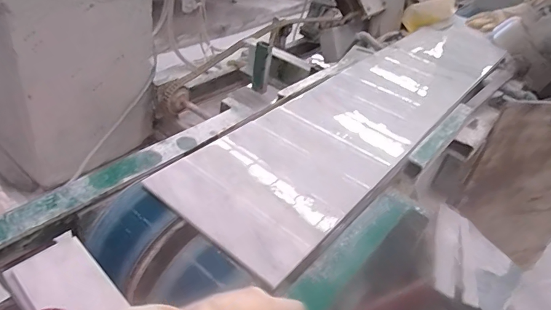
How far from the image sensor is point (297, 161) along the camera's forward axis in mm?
847

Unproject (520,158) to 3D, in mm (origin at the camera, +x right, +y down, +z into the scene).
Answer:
(756, 11, 1306)

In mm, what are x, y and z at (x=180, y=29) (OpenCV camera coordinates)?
(-649, -856, 2770)

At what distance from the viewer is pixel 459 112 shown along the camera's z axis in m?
1.108

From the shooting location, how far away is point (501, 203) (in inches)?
55.50

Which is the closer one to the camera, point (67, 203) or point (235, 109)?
point (67, 203)

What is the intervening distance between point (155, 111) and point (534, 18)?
1.503m

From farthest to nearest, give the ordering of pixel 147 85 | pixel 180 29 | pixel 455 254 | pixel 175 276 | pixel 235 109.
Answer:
pixel 180 29
pixel 147 85
pixel 455 254
pixel 235 109
pixel 175 276

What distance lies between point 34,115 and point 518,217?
6.010 ft

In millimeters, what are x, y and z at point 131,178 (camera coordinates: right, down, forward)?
(-272, 43, 762)

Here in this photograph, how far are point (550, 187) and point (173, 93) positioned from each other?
1.444 metres

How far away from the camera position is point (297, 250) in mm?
664

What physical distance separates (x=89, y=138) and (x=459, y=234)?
1.397 metres

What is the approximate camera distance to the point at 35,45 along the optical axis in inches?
53.30

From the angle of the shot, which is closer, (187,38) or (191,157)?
(191,157)

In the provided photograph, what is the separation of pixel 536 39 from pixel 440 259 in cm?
85.4

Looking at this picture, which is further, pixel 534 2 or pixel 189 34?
pixel 189 34

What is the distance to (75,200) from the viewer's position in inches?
27.42

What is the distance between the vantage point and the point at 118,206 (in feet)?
2.317

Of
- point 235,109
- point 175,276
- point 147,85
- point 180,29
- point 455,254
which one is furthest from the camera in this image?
point 180,29

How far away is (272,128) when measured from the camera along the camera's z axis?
0.913 metres

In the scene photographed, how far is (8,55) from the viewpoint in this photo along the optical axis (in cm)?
135.5

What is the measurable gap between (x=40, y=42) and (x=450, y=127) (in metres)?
1.309
